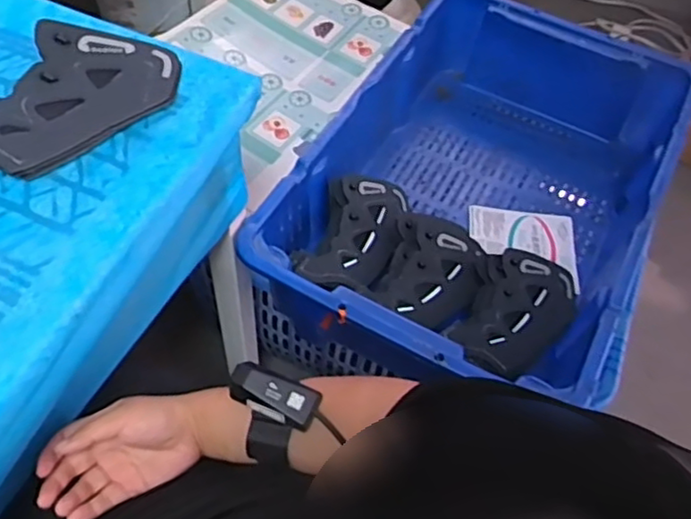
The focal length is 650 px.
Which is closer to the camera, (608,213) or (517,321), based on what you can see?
(517,321)

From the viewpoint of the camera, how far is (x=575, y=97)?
1.187 meters

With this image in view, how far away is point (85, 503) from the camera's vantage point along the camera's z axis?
52.5 cm

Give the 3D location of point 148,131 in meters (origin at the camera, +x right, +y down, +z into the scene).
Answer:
(-0.174, -0.112, 0.572)

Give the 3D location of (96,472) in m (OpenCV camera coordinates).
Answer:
(-0.212, 0.181, 0.549)

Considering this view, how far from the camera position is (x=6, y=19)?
64.9cm

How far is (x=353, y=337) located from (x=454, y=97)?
0.597 metres

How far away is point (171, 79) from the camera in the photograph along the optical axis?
0.595 m

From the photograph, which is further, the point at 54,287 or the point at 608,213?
the point at 608,213

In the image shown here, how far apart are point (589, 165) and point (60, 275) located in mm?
1001

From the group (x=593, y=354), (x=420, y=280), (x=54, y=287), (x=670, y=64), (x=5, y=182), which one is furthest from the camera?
(x=670, y=64)

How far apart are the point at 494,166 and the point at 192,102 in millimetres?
672

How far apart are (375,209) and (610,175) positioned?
51.9 cm

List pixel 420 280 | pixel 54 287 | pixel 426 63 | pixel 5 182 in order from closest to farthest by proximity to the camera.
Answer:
pixel 54 287
pixel 5 182
pixel 420 280
pixel 426 63

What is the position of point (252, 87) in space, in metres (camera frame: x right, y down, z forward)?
(-0.088, -0.163, 0.616)

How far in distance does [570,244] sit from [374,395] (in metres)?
0.659

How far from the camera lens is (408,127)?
3.824ft

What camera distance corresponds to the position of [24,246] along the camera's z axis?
1.628ft

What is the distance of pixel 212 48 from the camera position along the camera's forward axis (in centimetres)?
121.0

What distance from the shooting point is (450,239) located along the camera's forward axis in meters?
0.914

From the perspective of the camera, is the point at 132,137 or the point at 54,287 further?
the point at 132,137

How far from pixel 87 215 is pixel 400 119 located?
732 mm

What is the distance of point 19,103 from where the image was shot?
0.544 m
